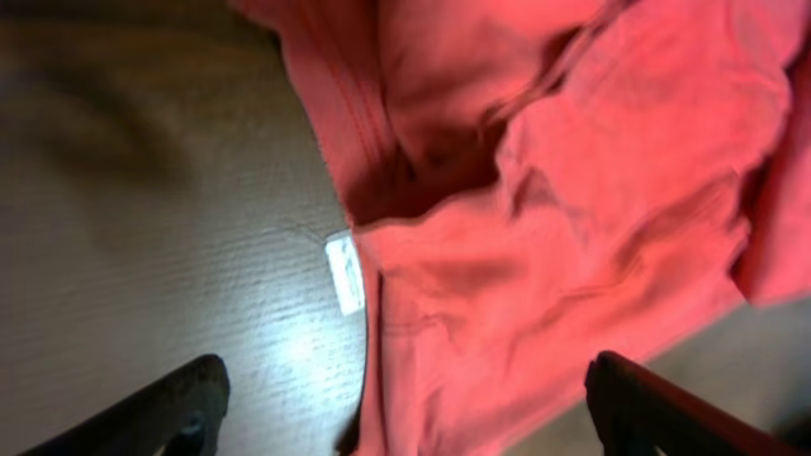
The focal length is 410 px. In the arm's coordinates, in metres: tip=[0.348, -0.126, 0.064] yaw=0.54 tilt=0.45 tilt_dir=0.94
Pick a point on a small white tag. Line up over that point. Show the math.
Small white tag: pixel (345, 274)
Spot straight below the gripper: (328, 265)
Error right in the image ≈ 0.007 m
Error up in the image ≈ -0.004 m
Image right, in the arm's axes = (cos(yaw), sin(yaw)) = (cos(0.54), sin(0.54)) = (0.858, 0.514)
Image up, in the arm's axes = (-sin(yaw), cos(yaw)) = (-0.514, 0.858)
Move = error right × image right + error up × image up = 0.007 × (0.858, 0.514) + (-0.004) × (-0.514, 0.858) = (0.008, 0.000) m
Target = tip + move = (0.348, -0.126) + (0.008, 0.000) = (0.356, -0.126) m
Length of the move = √(0.008² + 0.000²) = 0.008 m
Lined up before moving (within 0.02 m)? 0.008 < 0.02, so yes
